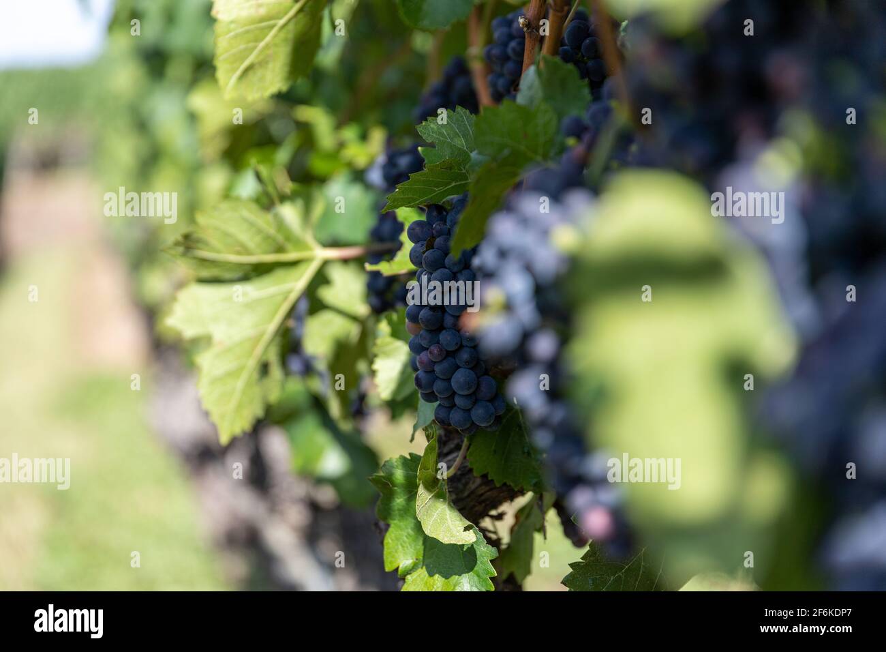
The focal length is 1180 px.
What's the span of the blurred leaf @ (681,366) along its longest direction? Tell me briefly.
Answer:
About 13.7 cm.
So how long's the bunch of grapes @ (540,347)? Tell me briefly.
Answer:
Probably 15.2 cm.
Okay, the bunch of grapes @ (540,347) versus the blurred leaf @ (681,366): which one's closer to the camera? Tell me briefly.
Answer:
The blurred leaf, it seems.
